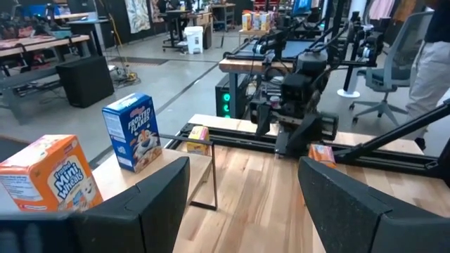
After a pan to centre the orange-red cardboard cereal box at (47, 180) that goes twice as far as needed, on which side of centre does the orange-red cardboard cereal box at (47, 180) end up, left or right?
right

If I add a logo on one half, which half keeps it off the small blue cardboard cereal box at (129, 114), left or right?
right

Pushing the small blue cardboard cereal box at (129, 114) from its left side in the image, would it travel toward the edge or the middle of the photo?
the middle

